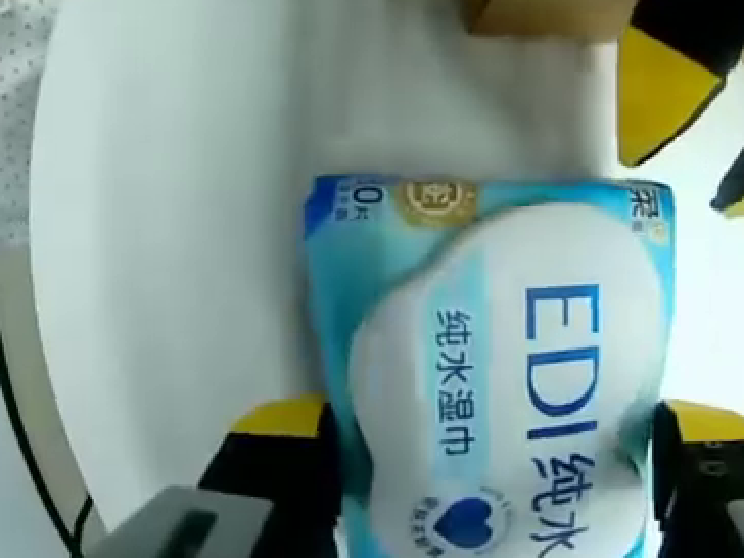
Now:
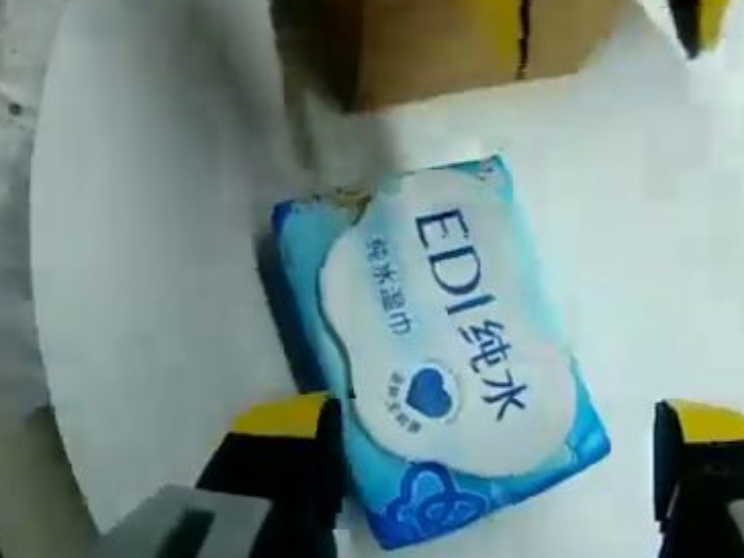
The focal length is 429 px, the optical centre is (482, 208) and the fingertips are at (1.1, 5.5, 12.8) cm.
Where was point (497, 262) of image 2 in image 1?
[619, 368]
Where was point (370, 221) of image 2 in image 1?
[458, 276]
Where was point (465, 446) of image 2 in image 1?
out of view
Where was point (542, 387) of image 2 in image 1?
[603, 527]
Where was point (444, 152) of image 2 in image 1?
[590, 132]
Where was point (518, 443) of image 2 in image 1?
out of view
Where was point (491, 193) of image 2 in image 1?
[643, 253]
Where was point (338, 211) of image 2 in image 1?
[408, 232]
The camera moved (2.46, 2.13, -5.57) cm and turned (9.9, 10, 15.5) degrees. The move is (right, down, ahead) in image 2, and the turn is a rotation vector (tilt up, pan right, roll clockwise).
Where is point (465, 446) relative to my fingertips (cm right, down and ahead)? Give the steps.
Match in image 1: out of view, so can't triangulate
Depth ~ 13.5 cm
Right of the camera ~ -0.6 cm
Down from the camera ~ 8.4 cm
Offset = (right, down, depth) - fingertips = (-0.6, 8.4, 13.5) - (1.1, 5.5, 12.8) = (-1.7, 2.9, 0.7) cm
Between the fingers? no
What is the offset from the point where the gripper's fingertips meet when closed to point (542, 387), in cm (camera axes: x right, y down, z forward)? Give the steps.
Match in image 1: (603, 527)
Lens distortion: too large to triangulate
Depth ~ 15.0 cm
Right of the camera ~ 2.2 cm
Down from the camera ~ 6.7 cm
Offset = (right, down, depth) - fingertips = (2.2, 6.7, 15.0) - (1.1, 5.5, 12.8) = (1.1, 1.2, 2.2) cm
Between the fingers? no
